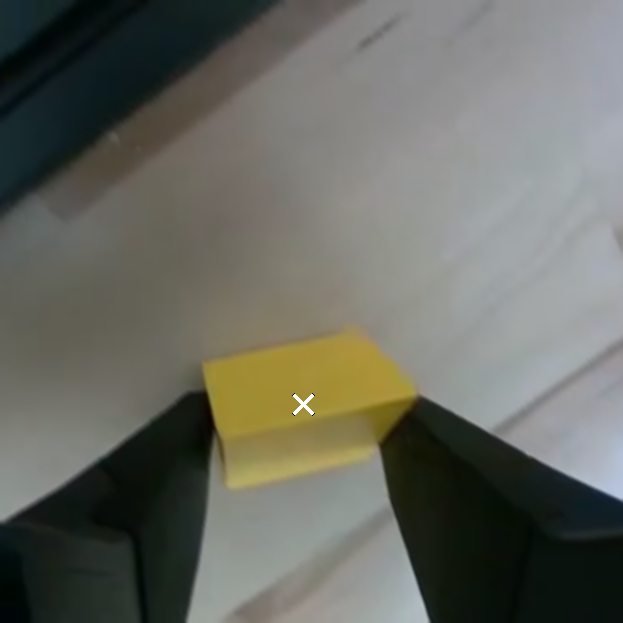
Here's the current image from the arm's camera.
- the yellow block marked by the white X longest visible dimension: 3.3 cm
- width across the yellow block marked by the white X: 2.3 cm
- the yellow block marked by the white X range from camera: 8.9 cm
